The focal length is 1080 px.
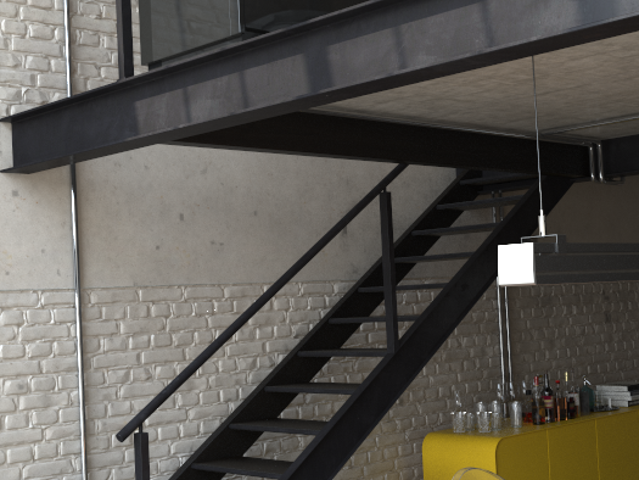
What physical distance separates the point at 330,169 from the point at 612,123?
65.4 inches

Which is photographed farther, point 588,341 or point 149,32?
point 588,341

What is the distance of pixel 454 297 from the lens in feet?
18.4

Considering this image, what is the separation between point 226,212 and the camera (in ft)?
18.9

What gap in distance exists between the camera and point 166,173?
5494mm

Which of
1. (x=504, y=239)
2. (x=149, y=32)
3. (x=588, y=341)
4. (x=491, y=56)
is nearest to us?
(x=491, y=56)

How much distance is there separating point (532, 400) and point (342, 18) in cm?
395

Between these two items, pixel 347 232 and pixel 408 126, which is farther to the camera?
pixel 347 232

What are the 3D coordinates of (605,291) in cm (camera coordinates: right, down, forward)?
(222, 40, 835)

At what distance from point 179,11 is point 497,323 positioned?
3.99 metres

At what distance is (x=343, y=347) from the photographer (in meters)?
6.31

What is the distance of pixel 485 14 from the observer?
9.84ft

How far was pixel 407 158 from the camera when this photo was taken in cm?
523

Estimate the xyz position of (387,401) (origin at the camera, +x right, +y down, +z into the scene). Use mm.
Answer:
(329, 778, 5182)

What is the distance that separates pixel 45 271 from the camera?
4977 millimetres

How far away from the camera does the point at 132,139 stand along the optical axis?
411 centimetres

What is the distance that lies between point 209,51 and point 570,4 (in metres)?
1.42

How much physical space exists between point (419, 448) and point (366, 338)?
827mm

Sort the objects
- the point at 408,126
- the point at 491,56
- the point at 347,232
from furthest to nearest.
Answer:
the point at 347,232 > the point at 408,126 > the point at 491,56

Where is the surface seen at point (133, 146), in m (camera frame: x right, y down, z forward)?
(-0.74, -0.37, 4.28)

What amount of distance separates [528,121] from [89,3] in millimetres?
2275

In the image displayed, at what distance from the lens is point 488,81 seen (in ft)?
14.5

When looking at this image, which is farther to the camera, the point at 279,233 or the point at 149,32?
the point at 279,233
